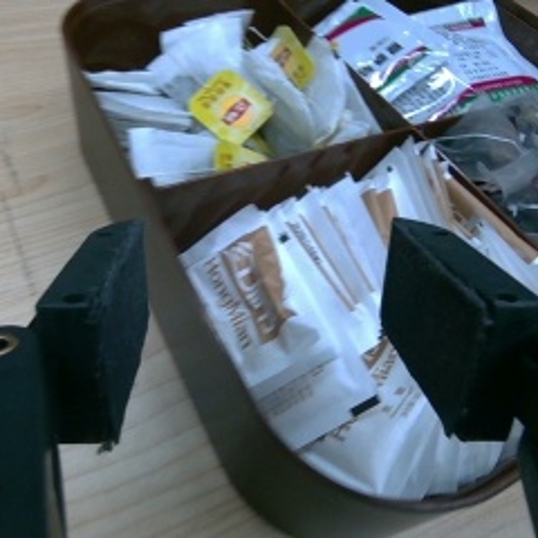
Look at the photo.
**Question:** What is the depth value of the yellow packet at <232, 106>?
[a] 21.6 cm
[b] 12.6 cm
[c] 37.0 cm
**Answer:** [a]

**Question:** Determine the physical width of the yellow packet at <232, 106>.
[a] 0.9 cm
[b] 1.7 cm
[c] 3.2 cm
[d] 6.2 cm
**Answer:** [c]

